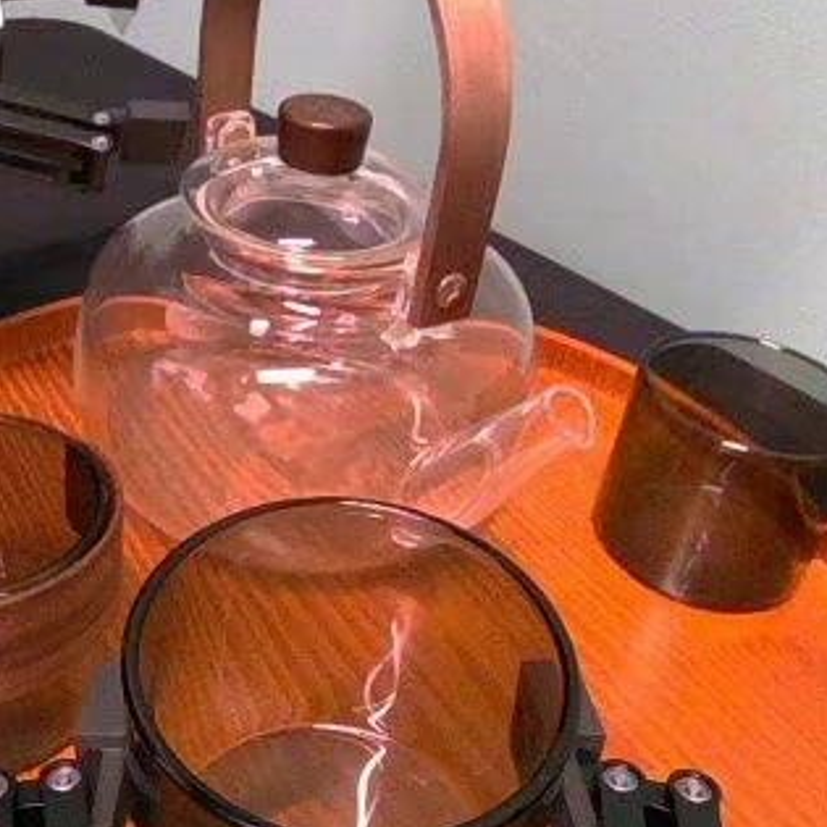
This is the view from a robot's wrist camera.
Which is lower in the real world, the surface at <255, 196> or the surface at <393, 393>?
surface at <393, 393>
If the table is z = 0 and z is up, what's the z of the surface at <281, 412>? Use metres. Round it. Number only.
0.06
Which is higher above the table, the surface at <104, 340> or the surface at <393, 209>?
surface at <393, 209>
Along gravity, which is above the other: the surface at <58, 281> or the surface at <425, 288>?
surface at <425, 288>
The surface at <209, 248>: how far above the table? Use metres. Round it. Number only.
0.09
